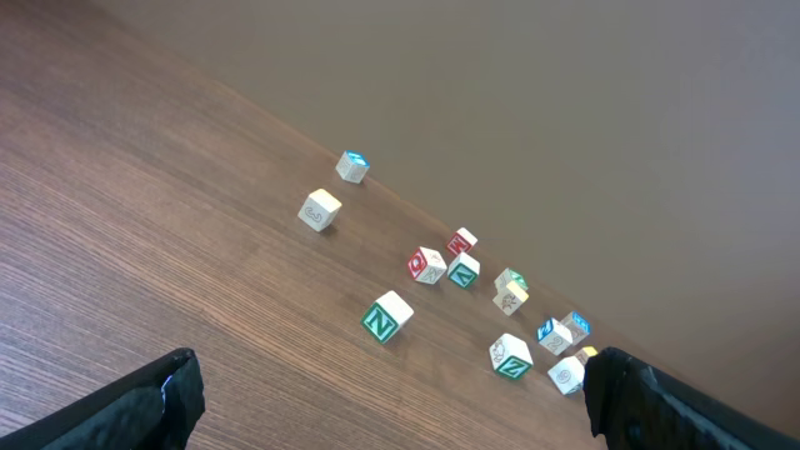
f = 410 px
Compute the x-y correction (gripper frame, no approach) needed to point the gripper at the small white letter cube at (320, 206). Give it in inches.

Left by 3.3 inches / down by 3.7 inches.

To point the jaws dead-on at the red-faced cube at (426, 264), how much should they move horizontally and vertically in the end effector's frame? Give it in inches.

Right by 1.1 inches / down by 6.6 inches.

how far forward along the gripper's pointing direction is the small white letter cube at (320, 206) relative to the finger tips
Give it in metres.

~0.316 metres.

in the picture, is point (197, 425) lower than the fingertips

Yes.

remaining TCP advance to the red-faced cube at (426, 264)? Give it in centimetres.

~32.1 centimetres.

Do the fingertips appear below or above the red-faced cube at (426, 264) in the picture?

Below.

